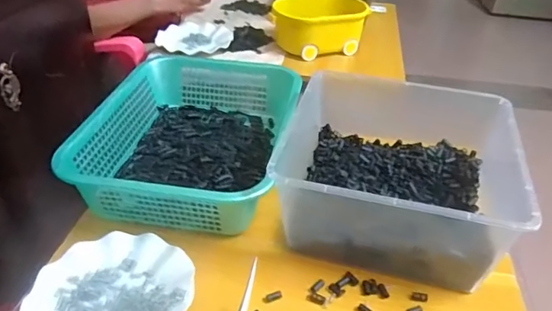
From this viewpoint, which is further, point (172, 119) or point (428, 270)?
point (172, 119)

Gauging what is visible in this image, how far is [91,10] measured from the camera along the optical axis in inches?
42.62

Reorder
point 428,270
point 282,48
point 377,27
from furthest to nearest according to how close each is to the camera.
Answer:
point 377,27
point 282,48
point 428,270

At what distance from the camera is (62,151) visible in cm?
62.5

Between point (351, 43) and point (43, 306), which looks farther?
point (351, 43)

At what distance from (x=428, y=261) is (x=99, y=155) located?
0.494 meters

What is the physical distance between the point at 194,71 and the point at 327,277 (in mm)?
502

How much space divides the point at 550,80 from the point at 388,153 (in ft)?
6.761

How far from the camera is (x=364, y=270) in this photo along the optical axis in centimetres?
60.7

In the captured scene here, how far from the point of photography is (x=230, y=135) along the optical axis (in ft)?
2.698

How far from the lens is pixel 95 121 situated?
0.706 m

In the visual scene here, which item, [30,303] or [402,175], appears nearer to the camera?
[30,303]

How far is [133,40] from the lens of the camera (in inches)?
46.54

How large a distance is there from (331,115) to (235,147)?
30.2 centimetres

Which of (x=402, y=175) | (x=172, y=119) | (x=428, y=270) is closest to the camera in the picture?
(x=428, y=270)

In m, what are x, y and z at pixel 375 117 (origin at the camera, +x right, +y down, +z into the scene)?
(0.210, -0.081, 0.988)

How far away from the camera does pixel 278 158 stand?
573 mm

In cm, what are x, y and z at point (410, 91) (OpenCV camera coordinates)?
(27.2, -13.0, 94.6)

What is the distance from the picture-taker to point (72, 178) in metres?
0.613

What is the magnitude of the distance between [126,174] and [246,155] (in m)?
0.192

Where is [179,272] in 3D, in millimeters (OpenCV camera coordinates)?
(-117, 142, 570)

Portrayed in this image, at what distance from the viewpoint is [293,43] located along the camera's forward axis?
111.3cm

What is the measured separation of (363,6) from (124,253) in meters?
0.810
